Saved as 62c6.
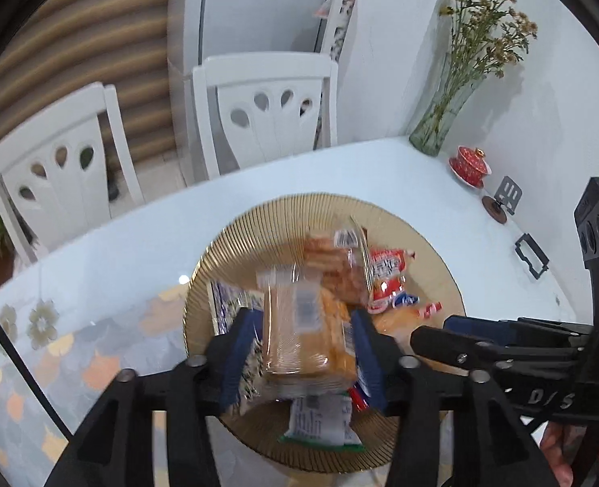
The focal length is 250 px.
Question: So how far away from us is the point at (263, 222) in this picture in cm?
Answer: 24.2cm

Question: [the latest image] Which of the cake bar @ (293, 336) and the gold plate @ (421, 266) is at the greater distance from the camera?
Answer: The gold plate

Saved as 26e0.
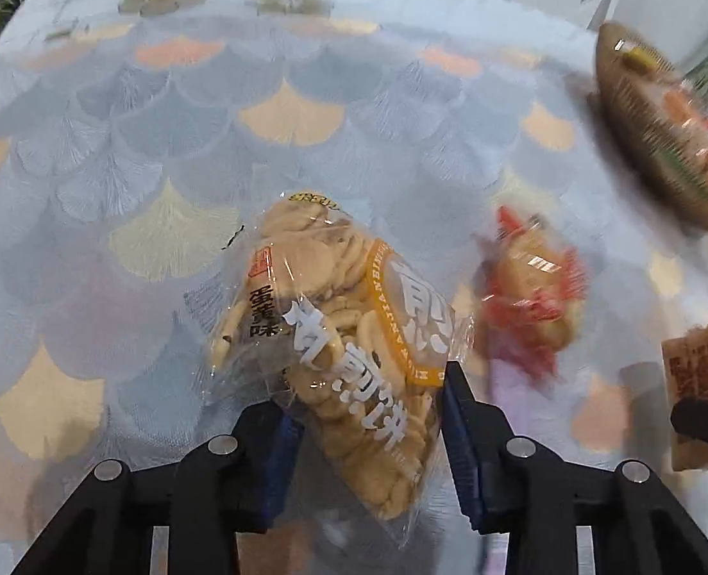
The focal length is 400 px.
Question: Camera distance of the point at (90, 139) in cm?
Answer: 15.7cm

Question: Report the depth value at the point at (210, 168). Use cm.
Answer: 16.9cm

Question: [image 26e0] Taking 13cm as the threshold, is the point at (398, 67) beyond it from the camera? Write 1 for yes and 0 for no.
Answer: 1

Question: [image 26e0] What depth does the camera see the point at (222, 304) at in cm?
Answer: 14.7cm

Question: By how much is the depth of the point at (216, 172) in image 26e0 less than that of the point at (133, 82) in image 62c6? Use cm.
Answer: 75.0cm

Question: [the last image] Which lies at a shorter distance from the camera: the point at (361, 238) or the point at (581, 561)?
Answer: The point at (361, 238)

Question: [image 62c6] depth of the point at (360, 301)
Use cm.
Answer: 20.6cm

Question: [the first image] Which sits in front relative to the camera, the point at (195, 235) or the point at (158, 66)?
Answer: The point at (195, 235)

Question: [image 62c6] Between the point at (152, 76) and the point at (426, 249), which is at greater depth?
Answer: The point at (152, 76)

